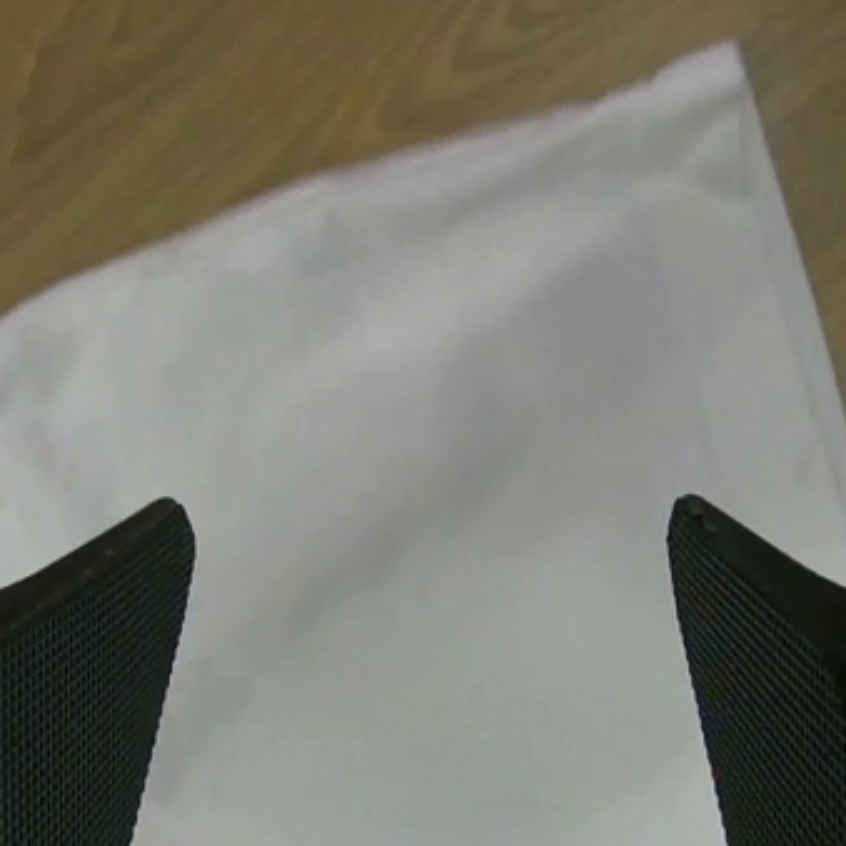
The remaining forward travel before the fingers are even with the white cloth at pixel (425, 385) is 3.1 in.
